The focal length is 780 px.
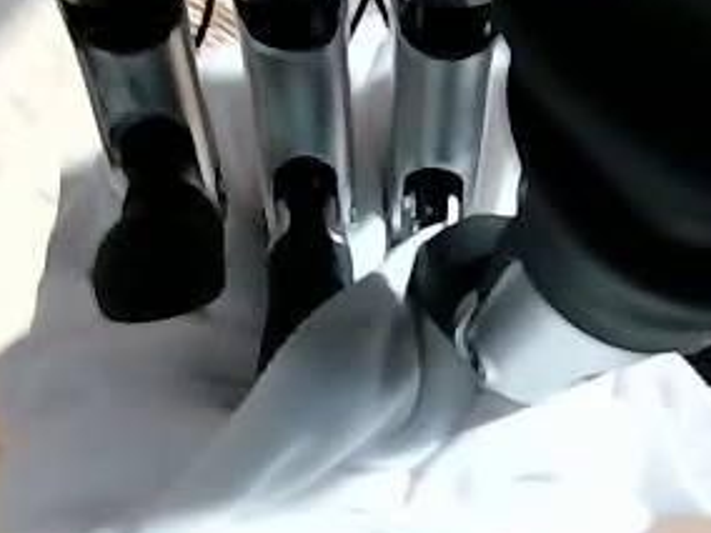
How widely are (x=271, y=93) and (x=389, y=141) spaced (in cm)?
2.5

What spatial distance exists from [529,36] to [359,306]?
0.186 feet

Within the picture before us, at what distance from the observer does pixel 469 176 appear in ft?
0.456

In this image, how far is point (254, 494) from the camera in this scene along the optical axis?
0.112 metres

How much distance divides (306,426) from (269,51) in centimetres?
5.6

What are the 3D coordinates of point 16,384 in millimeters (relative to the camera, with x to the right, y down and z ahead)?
(-57, 20, 130)

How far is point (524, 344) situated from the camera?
0.322 feet

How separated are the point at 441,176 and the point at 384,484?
0.054m

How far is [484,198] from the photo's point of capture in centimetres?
15.5

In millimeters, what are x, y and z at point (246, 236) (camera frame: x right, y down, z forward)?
(-19, -5, 141)

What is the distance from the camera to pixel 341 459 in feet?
0.377

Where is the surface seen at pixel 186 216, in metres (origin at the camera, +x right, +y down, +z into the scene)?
(-0.025, -0.007, 0.118)

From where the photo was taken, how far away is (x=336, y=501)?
0.432 ft

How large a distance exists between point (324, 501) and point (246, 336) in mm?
32

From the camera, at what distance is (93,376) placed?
0.130 meters

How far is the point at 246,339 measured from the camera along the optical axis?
13.4 centimetres

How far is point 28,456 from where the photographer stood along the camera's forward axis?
124 millimetres

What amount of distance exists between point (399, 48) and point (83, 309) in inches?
2.62
